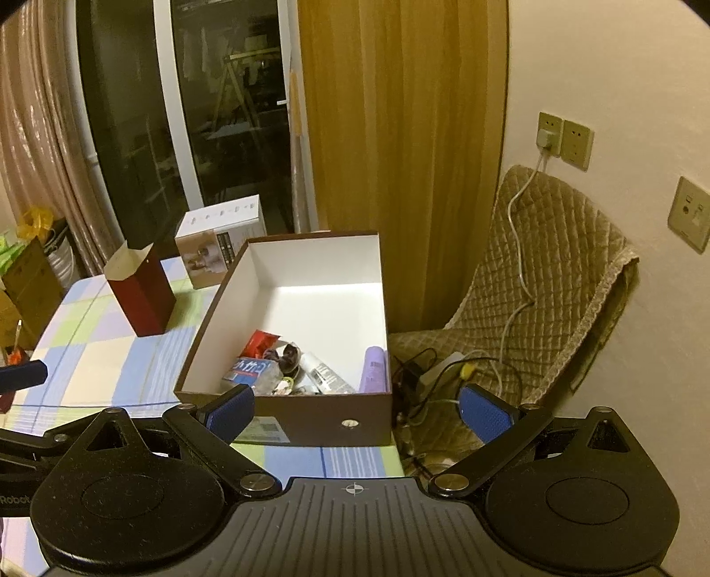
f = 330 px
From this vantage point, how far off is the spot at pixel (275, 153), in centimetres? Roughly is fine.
174cm.

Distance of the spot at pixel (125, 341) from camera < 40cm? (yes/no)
No.

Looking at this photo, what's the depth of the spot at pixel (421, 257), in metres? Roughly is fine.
0.94m.

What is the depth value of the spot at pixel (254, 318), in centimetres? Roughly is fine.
58cm.

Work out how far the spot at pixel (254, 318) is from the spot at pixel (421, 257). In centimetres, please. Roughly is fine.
54cm.

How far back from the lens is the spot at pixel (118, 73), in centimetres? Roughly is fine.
112cm.

